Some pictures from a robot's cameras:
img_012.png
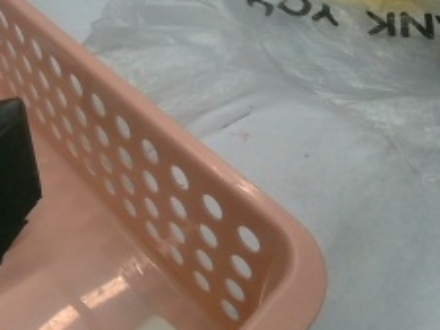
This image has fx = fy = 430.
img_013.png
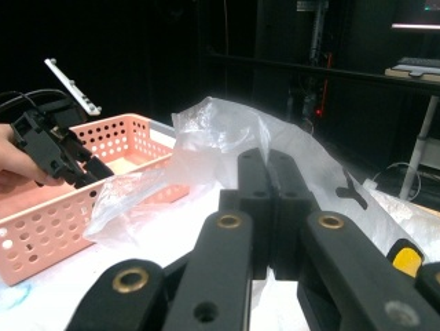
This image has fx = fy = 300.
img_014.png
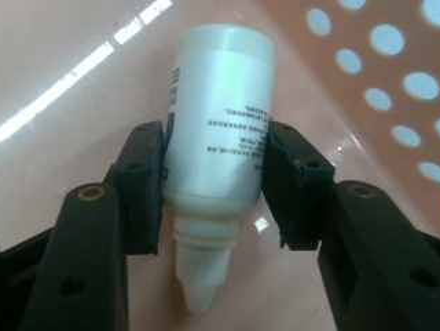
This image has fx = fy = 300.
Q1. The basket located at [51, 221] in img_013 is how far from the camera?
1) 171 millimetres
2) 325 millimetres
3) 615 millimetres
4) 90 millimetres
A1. 2

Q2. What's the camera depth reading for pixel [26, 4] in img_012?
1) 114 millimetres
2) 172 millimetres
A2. 2

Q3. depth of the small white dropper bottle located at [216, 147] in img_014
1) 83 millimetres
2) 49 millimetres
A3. 1

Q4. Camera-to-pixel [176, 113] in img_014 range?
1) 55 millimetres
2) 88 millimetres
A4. 2

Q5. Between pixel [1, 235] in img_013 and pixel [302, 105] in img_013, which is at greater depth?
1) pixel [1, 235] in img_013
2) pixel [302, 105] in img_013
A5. 2

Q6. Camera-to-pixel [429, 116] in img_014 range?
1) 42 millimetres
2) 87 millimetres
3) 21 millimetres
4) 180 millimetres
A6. 2

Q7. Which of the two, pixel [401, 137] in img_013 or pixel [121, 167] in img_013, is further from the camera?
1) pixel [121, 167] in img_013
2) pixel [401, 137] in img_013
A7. 2

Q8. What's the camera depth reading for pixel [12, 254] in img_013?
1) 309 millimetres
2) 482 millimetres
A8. 1

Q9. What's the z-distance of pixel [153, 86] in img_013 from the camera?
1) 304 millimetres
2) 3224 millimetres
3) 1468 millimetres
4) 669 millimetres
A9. 3

